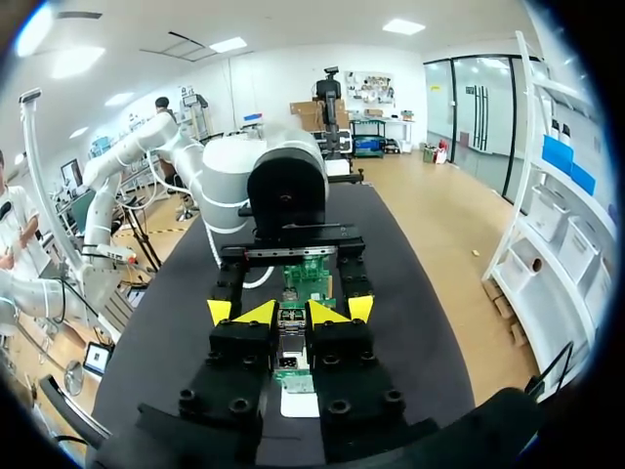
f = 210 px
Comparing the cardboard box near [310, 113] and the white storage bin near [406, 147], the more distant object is the white storage bin.
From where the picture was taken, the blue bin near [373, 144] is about 3.470 m away.
